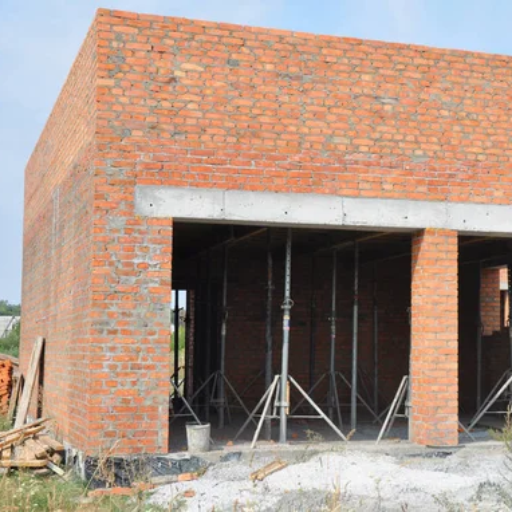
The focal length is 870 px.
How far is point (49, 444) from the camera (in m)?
11.180
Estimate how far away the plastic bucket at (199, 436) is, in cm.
1021.1
